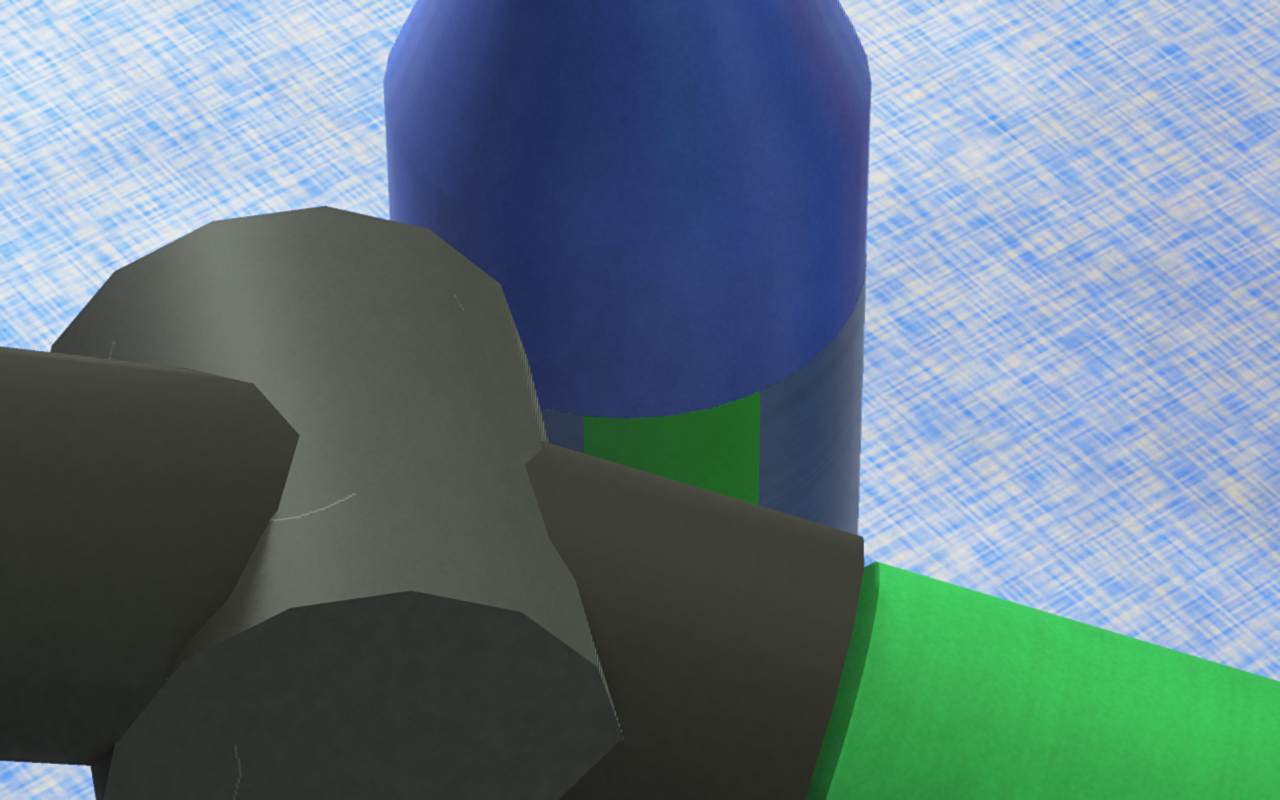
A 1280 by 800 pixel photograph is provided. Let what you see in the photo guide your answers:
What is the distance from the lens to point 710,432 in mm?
894

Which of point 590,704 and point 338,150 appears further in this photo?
point 338,150

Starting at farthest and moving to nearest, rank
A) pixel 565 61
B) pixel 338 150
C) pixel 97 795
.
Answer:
pixel 338 150 → pixel 565 61 → pixel 97 795

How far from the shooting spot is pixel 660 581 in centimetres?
77.1

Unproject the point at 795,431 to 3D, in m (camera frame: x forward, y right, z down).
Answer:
(0.906, 0.025, 0.005)

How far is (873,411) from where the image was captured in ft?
3.634

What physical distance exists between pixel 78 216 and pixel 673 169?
0.312m

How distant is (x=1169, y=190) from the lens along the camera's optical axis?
3.787 feet

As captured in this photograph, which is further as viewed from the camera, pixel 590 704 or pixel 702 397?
pixel 702 397

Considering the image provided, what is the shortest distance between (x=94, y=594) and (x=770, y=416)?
0.629 feet

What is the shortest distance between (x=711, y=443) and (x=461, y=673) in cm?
14.9

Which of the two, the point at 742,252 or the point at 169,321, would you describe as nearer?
the point at 169,321

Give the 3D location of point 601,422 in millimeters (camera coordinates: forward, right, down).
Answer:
(890, -6, 3)

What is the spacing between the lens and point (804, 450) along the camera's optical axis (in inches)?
35.86

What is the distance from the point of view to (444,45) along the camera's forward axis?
0.871m

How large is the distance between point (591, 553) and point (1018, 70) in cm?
42.9

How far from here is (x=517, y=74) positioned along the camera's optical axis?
2.822 feet

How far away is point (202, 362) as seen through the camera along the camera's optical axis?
777 mm

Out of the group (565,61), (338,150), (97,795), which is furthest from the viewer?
(338,150)

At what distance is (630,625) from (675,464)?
0.130m

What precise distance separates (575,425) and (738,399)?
2.6 centimetres

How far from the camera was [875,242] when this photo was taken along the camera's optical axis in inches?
45.01

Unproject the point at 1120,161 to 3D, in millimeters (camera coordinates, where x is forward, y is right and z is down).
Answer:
(1161, 97, -48)
